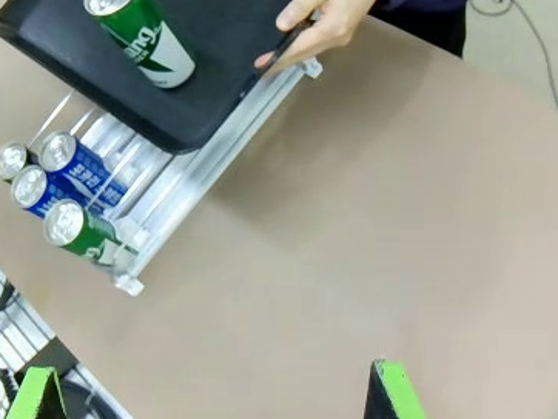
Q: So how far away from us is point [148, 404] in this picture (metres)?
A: 0.629 metres.
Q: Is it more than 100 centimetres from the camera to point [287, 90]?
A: No.
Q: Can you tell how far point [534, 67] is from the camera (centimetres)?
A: 158.9 centimetres.
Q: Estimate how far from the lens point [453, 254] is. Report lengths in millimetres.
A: 604 millimetres.
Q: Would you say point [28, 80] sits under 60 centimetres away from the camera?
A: No.
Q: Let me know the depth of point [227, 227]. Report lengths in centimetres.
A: 68.0 centimetres.
